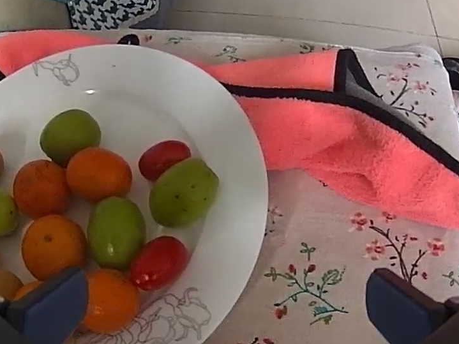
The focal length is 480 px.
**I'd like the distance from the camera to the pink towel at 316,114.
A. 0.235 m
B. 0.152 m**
A. 0.235 m

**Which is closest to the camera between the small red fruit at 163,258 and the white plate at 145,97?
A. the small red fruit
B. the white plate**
A. the small red fruit

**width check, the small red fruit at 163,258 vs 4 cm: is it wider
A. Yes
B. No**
B. No

